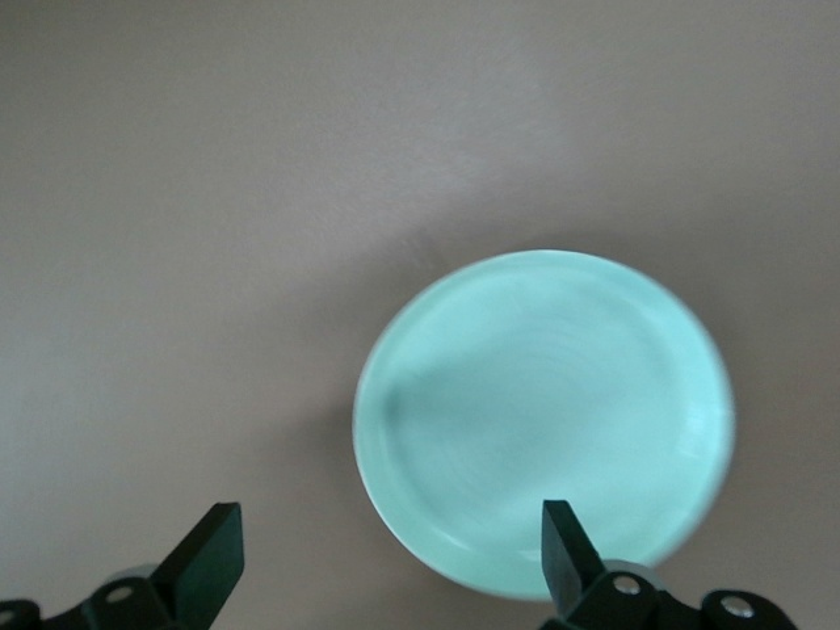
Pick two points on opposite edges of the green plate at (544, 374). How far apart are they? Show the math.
Real span ≈ 18.9 cm
Opposite edges: (362, 478), (721, 363)
Span in the image = √((721 − 362)² + (478 − 363)²) = 377 px
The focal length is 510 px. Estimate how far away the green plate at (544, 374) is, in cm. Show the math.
Distance from the camera = focal length × real span ÷ span in the image = 510 × 18.9 ÷ 377 = 25.6 cm
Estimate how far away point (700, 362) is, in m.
0.249
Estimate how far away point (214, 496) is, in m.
0.283
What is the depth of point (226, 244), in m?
0.253
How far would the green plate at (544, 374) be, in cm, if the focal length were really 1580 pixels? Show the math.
Distance from the camera = focal length × real span ÷ span in the image = 1580 × 18.9 ÷ 377 = 79.2 cm
